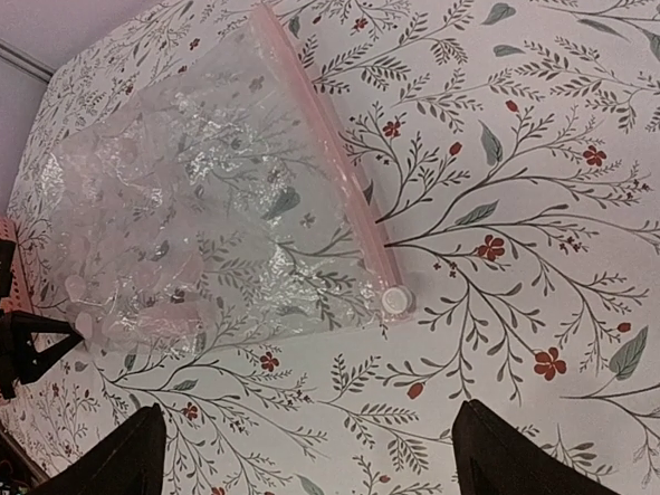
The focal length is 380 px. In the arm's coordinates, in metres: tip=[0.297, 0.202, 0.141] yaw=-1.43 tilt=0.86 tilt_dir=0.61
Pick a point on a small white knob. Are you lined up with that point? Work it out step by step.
Small white knob: at (398, 298)
Going straight down, the gripper lands at: (413, 380)
Error right in the picture ~ -0.007 m
Error up in the picture ~ 0.049 m
Picture right, in the arm's axes = (cos(yaw), sin(yaw)) = (cos(-1.43), sin(-1.43)) = (0.140, -0.990)
Picture up, in the arm's axes = (-sin(yaw), cos(yaw)) = (0.990, 0.140)
Move = error right * picture right + error up * picture up = -0.007 * (0.140, -0.990) + 0.049 * (0.990, 0.140) = (0.048, 0.014) m
Target = tip + move = (0.297, 0.202) + (0.048, 0.014) = (0.345, 0.216) m
Length of the move = sqrt(0.048**2 + 0.014**2) = 0.050 m
Lined up (within 0.02 m)? 0.050 >= 0.02, so no
